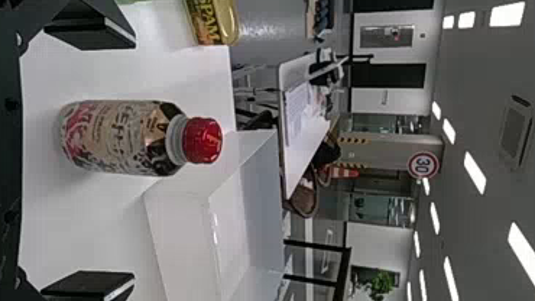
The span of the bottle seen at (x=126, y=136) along its longest direction is 13.5 cm.
The red cap is approximately 3.1 cm in width.
The bottle seen at (x=126, y=136) has a width of 5.8 cm.
The estimated distance from the bottle seen at (x=126, y=136) to the red cap seen at (x=203, y=135) is 5.8 cm.
